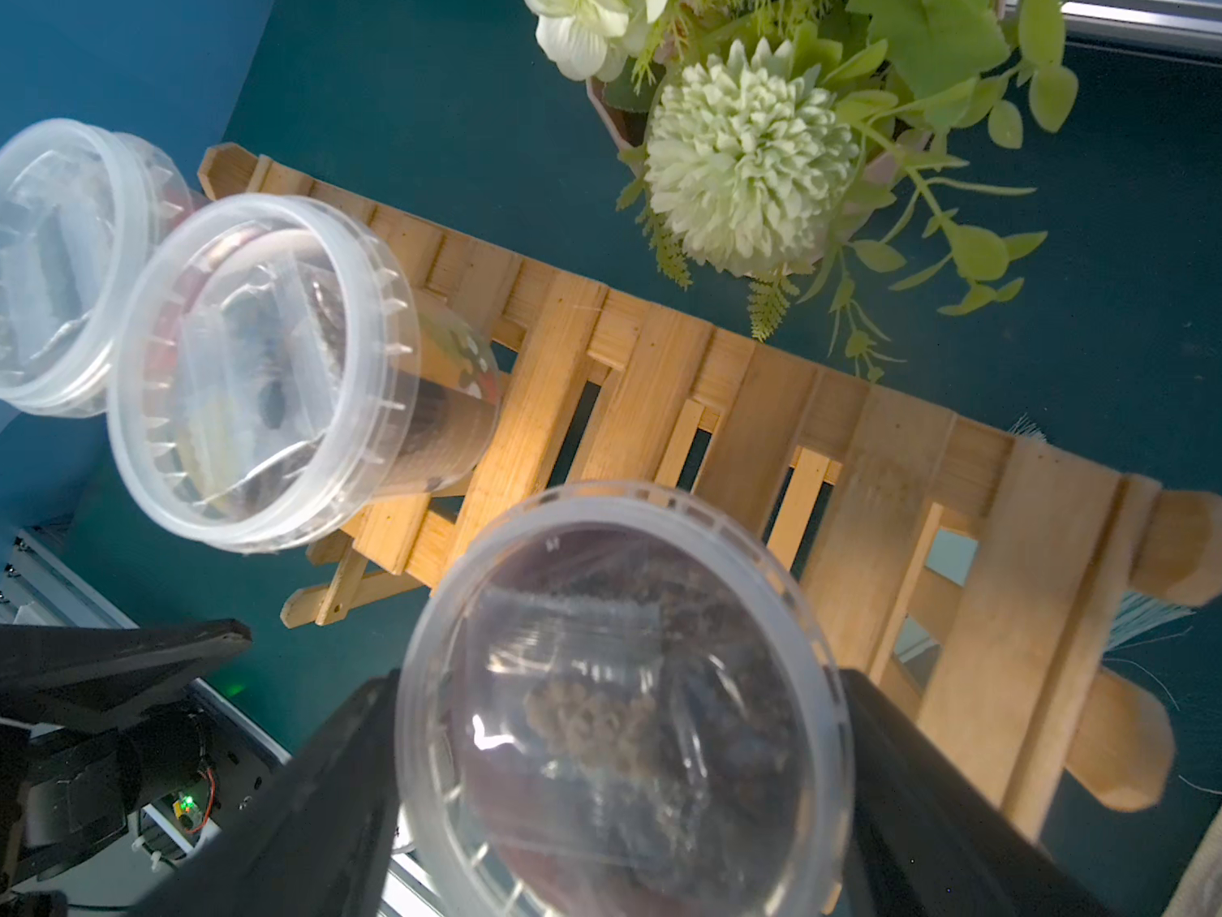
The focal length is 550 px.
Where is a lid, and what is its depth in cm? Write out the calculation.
Location: (626, 769)
Endpoints: (399, 699), (843, 699)
Apparent span = 843 - 399 = 444 px
Physical span ≈ 6.5 cm
Depth = focal length * physical span / apparent span = 550 * 6.5 / 444 = 8.1 cm
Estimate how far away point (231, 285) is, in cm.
11.8
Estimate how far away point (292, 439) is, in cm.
10.8
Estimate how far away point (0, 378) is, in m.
0.13
